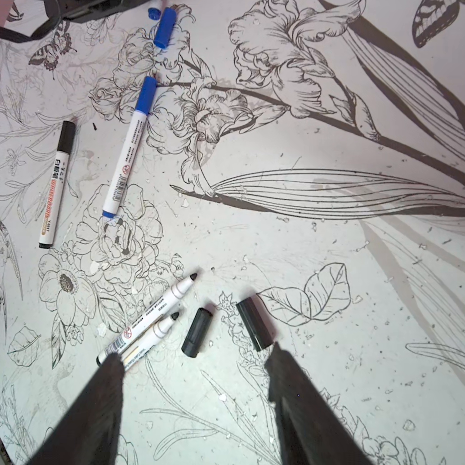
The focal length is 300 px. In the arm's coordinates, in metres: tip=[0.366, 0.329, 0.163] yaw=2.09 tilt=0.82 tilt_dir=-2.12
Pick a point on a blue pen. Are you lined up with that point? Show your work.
Blue pen: at (147, 92)
Going straight down, the gripper lands at: (284, 311)
Offset right in the picture: about -0.115 m
Offset up in the picture: about 0.190 m
Picture right, in the arm's axes = (cos(yaw), sin(yaw)) = (cos(2.09), sin(2.09)) = (-0.496, 0.868)
Picture up, in the arm's axes = (-sin(yaw), cos(yaw)) = (-0.868, -0.496)
Move = offset right * picture right + offset up * picture up = -0.115 * (-0.496, 0.868) + 0.190 * (-0.868, -0.496) = (-0.108, -0.194) m
Goal = tip + move = (0.366, 0.329) + (-0.108, -0.194) = (0.258, 0.135) m
Distance to move = sqrt((-0.108)^2 + (-0.194)^2) = 0.222 m
Lined up (within 0.02 m)? 0.222 >= 0.02, so no
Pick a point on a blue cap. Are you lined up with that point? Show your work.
Blue cap: at (168, 17)
Going straight down, the gripper lands at: (284, 311)
Offset right in the picture: about -0.092 m
Offset up in the picture: about 0.262 m
Picture right, in the arm's axes = (cos(yaw), sin(yaw)) = (cos(2.09), sin(2.09)) = (-0.496, 0.868)
Picture up, in the arm's axes = (-sin(yaw), cos(yaw)) = (-0.868, -0.496)
Move = offset right * picture right + offset up * picture up = -0.092 * (-0.496, 0.868) + 0.262 * (-0.868, -0.496) = (-0.182, -0.210) m
Goal = tip + move = (0.366, 0.329) + (-0.182, -0.210) = (0.184, 0.119) m
Distance to move = sqrt((-0.182)^2 + (-0.210)^2) = 0.278 m
Lined up (within 0.02 m)? 0.278 >= 0.02, so no
